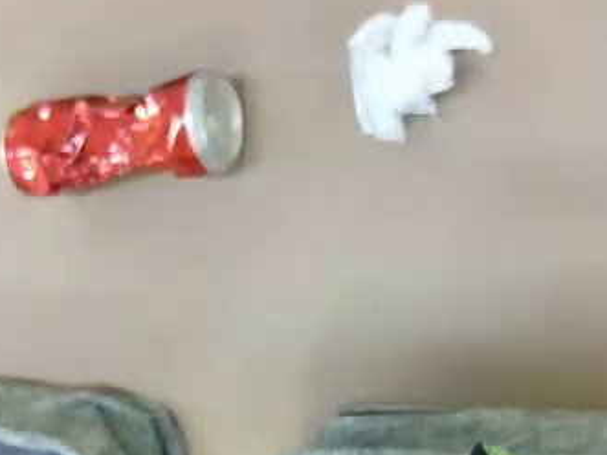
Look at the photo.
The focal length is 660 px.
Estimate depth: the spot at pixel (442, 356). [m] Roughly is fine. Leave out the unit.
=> 0.31
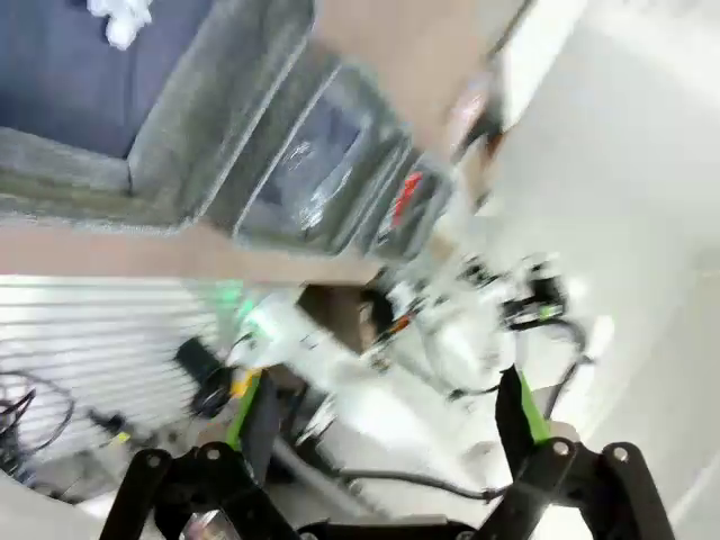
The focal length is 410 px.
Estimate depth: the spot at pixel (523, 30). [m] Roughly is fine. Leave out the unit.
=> 0.97
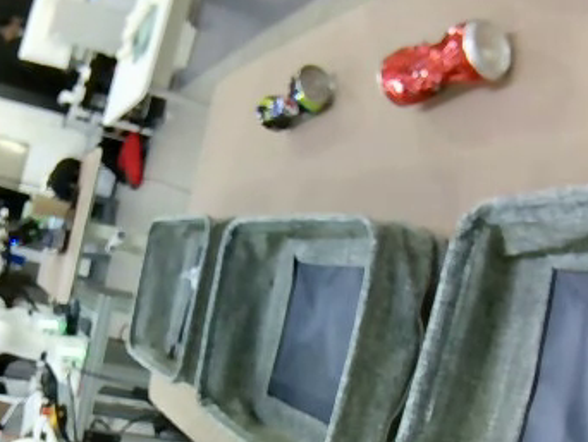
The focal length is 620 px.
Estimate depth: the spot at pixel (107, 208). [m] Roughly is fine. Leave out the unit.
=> 5.76
